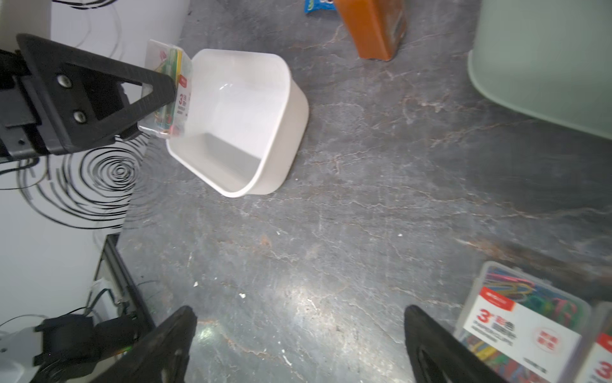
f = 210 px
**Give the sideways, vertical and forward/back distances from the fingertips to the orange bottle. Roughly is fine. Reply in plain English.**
64 millimetres right, 129 millimetres up and 167 millimetres forward in the gripper frame.

